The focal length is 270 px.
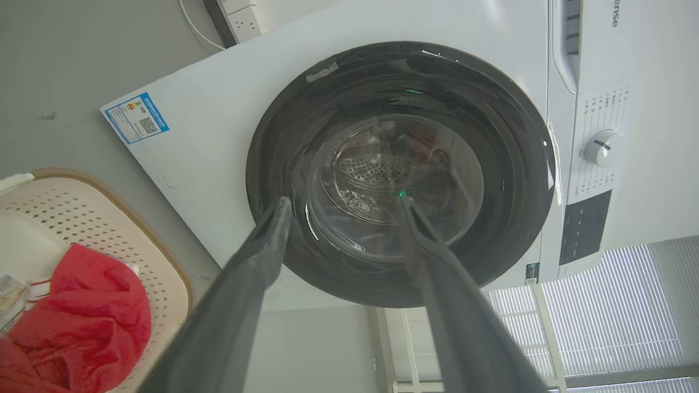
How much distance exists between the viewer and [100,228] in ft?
1.26

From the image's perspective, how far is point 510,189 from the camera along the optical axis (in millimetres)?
413

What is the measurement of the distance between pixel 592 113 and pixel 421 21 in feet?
1.06

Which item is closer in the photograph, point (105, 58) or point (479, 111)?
point (479, 111)

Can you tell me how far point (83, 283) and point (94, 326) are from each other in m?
0.07

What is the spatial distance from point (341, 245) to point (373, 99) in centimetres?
29.7

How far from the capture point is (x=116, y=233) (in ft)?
1.28

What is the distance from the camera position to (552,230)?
1.699 ft

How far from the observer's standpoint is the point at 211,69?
411 mm

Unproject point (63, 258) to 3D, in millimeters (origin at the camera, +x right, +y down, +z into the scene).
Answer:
(-423, 105, 377)

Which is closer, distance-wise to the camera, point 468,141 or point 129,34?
point 468,141

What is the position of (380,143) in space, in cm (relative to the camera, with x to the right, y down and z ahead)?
(5.7, -7.8, 46.4)

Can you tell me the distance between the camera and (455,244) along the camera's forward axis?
0.50m

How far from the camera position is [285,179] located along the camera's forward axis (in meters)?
0.46

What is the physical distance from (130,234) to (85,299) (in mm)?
102

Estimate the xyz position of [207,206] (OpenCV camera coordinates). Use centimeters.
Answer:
(-29.4, 3.8, 55.9)

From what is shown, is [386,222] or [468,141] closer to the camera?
[468,141]

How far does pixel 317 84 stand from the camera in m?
0.36

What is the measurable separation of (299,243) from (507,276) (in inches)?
17.51

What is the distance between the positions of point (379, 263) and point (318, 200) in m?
0.18

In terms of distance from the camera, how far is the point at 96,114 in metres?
0.49
